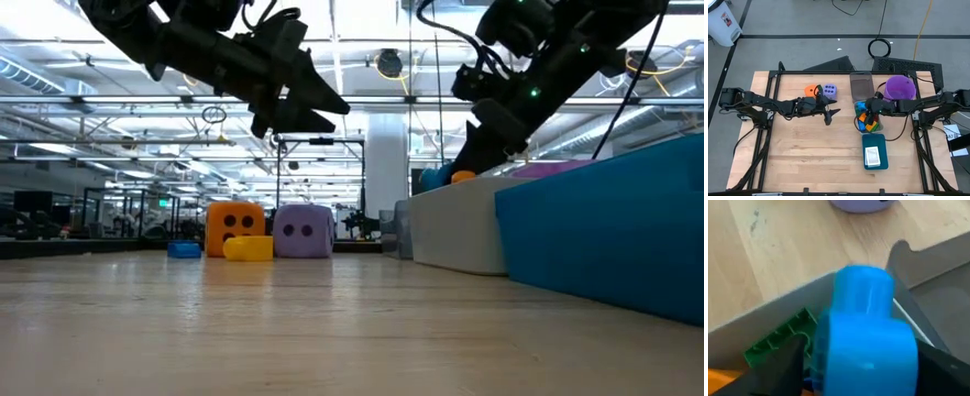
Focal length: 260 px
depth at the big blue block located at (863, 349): 3 inches
